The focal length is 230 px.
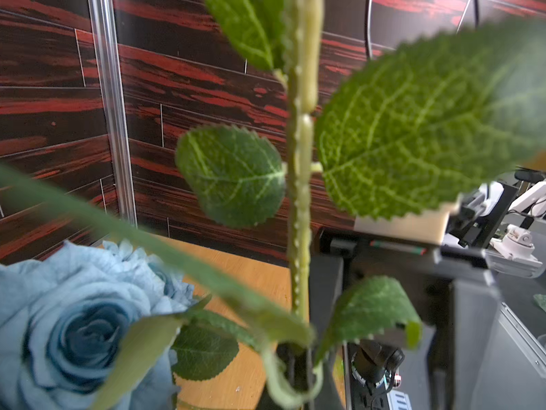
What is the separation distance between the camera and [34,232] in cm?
55.7

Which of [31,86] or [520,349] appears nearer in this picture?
[31,86]

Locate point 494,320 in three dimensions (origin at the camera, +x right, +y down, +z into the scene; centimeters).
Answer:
(11.1, 5.4, 10.4)

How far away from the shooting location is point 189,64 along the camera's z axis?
59.4 centimetres

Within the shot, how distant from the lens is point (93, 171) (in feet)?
2.187

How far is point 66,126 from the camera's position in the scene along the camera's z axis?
0.572 meters

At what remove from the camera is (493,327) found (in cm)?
10.4

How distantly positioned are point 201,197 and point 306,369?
66 mm

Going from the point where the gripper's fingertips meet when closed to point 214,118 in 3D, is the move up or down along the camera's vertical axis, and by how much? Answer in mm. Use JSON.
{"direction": "up", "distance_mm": 269}

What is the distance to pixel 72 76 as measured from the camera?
56.2 cm

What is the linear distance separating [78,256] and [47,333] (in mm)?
40

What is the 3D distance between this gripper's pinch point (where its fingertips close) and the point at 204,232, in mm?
731

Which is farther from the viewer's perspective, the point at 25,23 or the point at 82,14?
the point at 82,14

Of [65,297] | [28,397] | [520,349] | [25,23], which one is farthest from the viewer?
[520,349]

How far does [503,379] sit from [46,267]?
0.813 metres

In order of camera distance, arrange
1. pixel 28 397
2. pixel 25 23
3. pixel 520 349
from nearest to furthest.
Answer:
pixel 28 397, pixel 25 23, pixel 520 349

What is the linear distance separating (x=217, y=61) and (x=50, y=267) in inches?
23.17

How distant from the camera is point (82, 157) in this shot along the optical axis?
0.629m

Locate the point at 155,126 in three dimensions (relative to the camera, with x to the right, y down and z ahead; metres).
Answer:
(-0.324, -0.207, 0.679)

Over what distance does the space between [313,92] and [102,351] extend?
0.118 metres

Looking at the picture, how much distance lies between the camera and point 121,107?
2.215 ft

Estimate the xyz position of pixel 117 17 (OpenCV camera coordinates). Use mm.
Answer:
(-370, -422, 593)

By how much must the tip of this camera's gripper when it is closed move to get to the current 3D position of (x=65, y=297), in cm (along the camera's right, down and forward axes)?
(-9.1, -1.7, 0.4)

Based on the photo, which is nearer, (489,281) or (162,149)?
(489,281)

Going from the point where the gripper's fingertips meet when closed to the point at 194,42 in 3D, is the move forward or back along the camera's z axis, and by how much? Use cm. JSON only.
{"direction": "forward", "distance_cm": 47.8}

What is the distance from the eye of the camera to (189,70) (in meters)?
0.600
